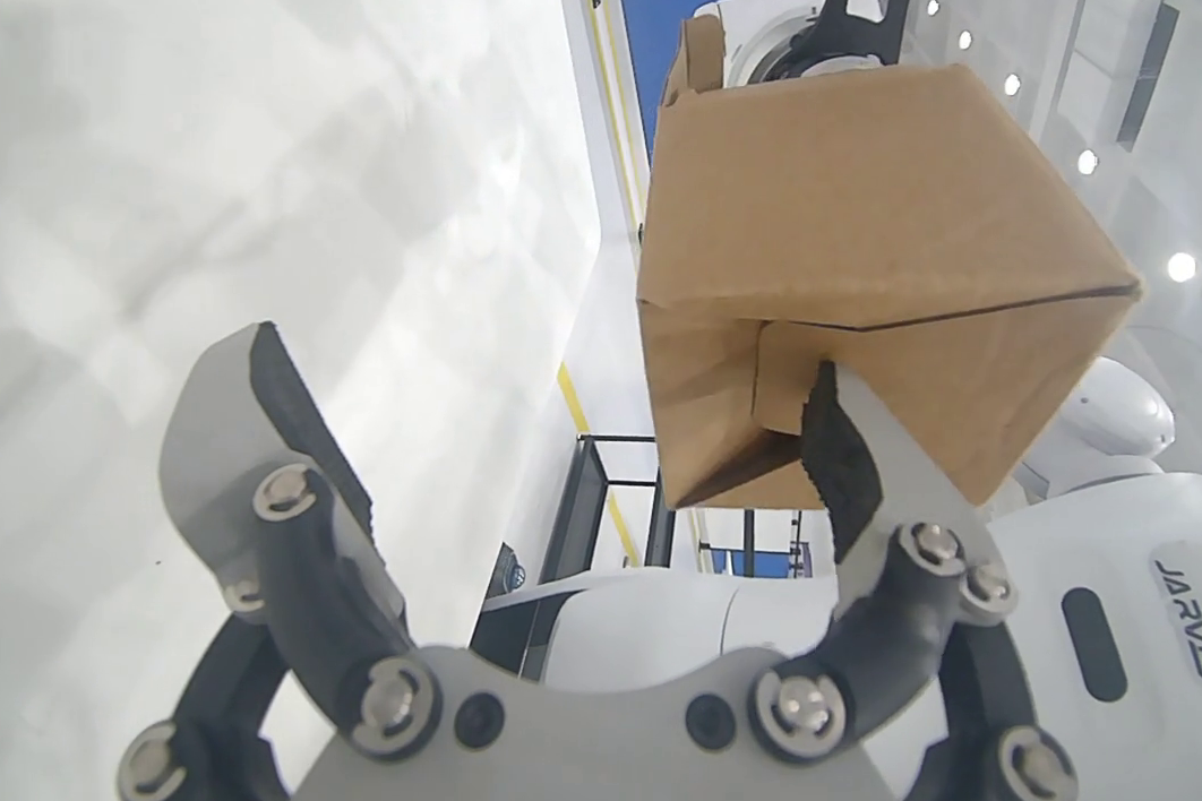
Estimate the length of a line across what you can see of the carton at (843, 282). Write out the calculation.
Physical span ~ 8.2 cm
Edge pixels: (641, 255), (1122, 321)
Span in pixels = sqrt((1122 - 641)**2 + (321 - 255)**2) = 486 px
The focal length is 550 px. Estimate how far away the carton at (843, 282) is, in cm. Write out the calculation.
Depth = focal length * physical span / span in pixels = 550 * 8.2 / 486 = 9.3 cm
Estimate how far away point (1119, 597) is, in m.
0.316
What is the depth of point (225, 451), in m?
0.077
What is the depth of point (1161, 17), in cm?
339.3
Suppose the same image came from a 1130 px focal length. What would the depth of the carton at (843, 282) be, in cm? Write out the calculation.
Depth = focal length * physical span / span in pixels = 1130 * 8.2 / 486 = 19.1 cm
